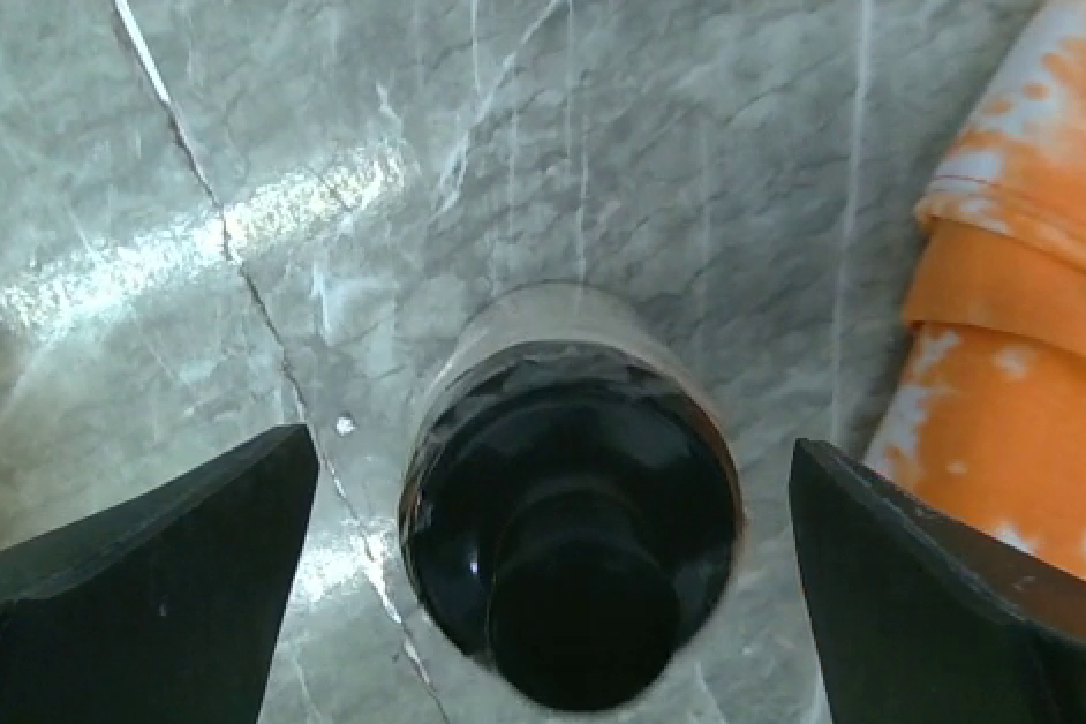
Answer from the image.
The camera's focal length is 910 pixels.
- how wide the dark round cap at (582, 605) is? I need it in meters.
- about 0.023 meters
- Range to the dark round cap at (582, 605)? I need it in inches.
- about 4.4 inches
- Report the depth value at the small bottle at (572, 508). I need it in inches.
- about 4.8 inches
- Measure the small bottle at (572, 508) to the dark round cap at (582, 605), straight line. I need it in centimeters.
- about 1.4 centimeters
